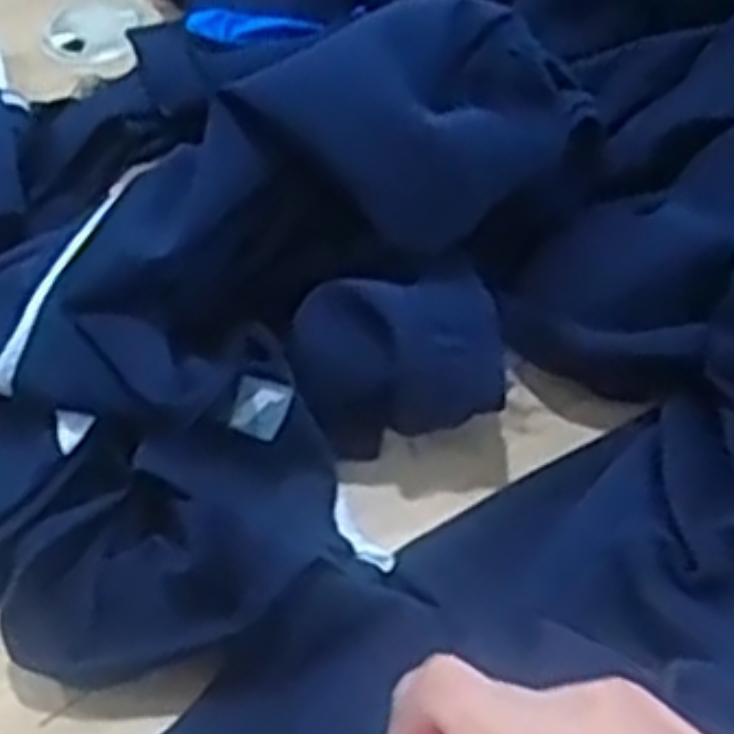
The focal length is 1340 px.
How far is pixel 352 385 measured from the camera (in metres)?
0.566

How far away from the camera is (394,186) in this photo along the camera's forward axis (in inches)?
22.30

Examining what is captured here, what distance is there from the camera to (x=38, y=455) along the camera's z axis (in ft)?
1.905

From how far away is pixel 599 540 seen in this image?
54.6 centimetres

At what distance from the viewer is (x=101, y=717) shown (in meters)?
0.526

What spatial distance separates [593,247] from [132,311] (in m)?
0.201

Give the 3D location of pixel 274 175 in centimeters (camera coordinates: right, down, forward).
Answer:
(-3.9, -8.1, 56.6)

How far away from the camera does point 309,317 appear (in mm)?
567

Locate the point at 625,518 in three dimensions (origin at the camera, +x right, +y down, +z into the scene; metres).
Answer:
(0.104, 0.061, 0.548)

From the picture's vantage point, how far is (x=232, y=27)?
2.392ft

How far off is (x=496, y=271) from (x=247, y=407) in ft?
0.408

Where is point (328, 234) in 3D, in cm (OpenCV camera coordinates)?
(-1.7, -5.7, 57.7)

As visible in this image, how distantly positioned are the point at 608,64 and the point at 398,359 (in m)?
0.207

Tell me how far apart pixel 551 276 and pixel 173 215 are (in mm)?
166

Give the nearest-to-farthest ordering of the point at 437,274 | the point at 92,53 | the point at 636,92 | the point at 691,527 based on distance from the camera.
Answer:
1. the point at 691,527
2. the point at 437,274
3. the point at 636,92
4. the point at 92,53

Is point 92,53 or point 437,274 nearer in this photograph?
point 437,274

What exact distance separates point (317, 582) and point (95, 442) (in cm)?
12.2

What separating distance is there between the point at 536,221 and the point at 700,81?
119 mm

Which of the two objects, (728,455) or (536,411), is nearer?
(728,455)

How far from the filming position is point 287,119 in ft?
1.812

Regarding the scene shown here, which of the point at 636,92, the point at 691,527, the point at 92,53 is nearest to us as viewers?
the point at 691,527

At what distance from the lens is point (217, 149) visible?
1.834 feet

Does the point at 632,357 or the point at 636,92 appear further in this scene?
the point at 636,92
